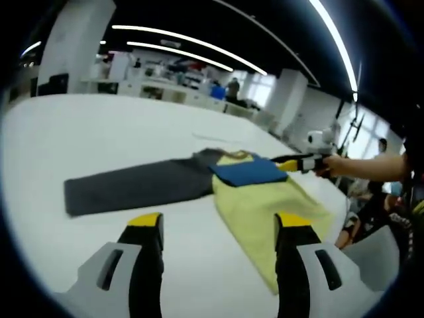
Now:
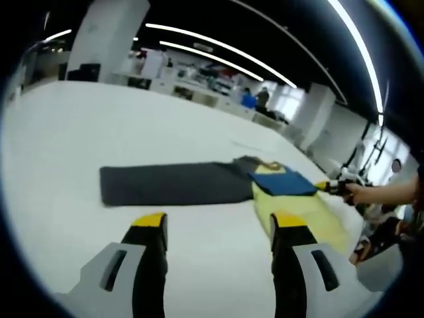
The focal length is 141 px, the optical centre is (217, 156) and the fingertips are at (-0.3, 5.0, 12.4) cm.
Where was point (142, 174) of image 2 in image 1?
[102, 181]
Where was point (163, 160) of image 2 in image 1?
[124, 164]
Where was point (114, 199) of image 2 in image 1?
[78, 208]
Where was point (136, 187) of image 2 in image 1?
[97, 195]
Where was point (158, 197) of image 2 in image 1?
[120, 201]
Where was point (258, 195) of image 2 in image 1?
[218, 188]
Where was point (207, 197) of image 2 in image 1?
[165, 197]
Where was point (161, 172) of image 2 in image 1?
[122, 177]
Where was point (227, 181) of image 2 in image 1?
[184, 178]
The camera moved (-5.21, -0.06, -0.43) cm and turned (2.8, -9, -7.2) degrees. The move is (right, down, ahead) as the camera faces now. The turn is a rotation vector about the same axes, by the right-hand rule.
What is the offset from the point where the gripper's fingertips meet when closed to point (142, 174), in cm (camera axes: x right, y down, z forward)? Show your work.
In image 1: (102, 181)
Lens distortion: too large to triangulate
Estimated depth ≈ 23.5 cm
Right of the camera ≈ -14.2 cm
Down from the camera ≈ 3.5 cm
Offset = (right, down, depth) - fingertips = (-14.2, 3.5, 23.5) - (-0.3, 5.0, 12.4) = (-13.9, -1.5, 11.1) cm
Between the fingers? no
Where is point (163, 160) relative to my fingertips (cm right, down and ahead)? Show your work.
In image 1: (124, 164)
Lens distortion: too large to triangulate
Estimated depth ≈ 29.7 cm
Right of the camera ≈ -12.0 cm
Down from the camera ≈ 1.0 cm
Offset = (right, down, depth) - fingertips = (-12.0, 1.0, 29.7) - (-0.3, 5.0, 12.4) = (-11.7, -4.0, 17.3) cm
Between the fingers? no
